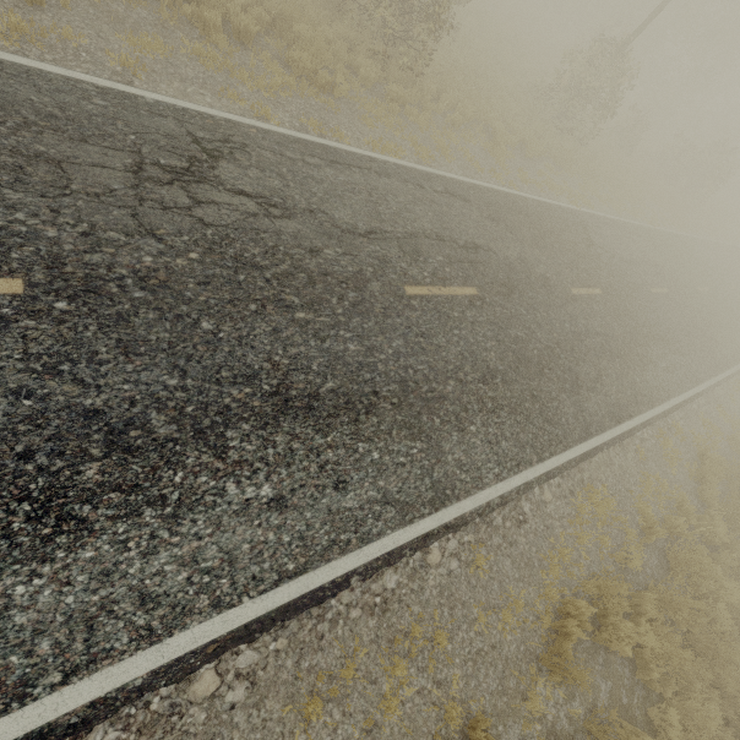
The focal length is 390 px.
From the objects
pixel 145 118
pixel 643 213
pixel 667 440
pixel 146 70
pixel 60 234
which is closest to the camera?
pixel 60 234

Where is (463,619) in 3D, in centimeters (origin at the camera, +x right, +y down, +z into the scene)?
(121, 324, 518)

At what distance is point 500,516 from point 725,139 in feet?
106

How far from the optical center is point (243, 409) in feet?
14.8

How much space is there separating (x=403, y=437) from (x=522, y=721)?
12.3 ft

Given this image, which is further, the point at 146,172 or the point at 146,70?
the point at 146,70

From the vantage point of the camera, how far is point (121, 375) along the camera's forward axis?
398 cm

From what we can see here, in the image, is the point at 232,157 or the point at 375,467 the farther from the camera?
the point at 232,157

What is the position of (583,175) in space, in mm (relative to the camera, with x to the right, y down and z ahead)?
(9181, -8363, 16931)

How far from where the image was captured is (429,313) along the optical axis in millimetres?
7031

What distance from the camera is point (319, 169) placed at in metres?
7.24

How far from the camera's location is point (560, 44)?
28316mm

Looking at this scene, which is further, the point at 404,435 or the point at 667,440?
the point at 667,440

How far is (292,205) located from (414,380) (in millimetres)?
3501

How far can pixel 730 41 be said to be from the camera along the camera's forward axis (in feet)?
84.0

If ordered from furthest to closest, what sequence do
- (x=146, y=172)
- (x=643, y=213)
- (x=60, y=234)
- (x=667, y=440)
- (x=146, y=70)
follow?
(x=643, y=213), (x=667, y=440), (x=146, y=70), (x=146, y=172), (x=60, y=234)

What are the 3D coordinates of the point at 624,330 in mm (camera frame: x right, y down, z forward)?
(7265, -1144, 11357)

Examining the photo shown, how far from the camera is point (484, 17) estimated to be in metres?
18.5

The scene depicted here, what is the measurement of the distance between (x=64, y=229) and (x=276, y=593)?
456 cm

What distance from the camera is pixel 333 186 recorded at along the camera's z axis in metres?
7.22

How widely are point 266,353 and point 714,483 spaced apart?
1165 centimetres

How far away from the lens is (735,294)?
21365 mm
